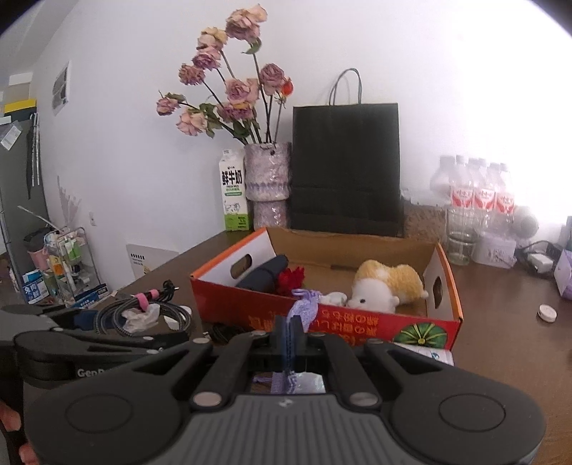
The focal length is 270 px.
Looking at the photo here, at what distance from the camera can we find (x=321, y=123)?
553 millimetres

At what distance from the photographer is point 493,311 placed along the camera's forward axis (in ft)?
1.067

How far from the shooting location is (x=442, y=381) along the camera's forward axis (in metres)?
0.056

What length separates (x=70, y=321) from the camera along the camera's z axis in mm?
171

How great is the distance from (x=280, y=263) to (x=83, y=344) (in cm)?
32.6

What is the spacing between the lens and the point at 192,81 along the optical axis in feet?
1.736

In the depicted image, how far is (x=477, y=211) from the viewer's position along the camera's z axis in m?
0.503

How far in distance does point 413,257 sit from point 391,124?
10.98 inches

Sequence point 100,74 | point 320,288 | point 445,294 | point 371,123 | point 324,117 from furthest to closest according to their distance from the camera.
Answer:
point 100,74 → point 324,117 → point 371,123 → point 320,288 → point 445,294

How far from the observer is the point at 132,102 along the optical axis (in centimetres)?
86.8

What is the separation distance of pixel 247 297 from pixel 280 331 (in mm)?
201

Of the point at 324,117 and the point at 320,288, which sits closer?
the point at 320,288

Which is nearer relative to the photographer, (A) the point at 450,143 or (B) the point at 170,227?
(A) the point at 450,143

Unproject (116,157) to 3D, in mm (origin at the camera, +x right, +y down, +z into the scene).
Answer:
(-832, -487, 1031)

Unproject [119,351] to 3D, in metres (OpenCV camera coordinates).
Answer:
(-0.094, 0.052, 0.121)

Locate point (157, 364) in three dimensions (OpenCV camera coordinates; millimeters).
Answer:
(-40, 33, 70)

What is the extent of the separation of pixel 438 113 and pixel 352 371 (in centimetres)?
68.2

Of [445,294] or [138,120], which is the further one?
[138,120]

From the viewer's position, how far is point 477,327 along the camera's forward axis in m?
0.299

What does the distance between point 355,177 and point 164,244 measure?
872 millimetres

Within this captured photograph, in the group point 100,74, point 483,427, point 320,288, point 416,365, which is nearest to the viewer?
point 483,427

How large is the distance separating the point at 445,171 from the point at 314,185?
0.339 metres

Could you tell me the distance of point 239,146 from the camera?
766 millimetres
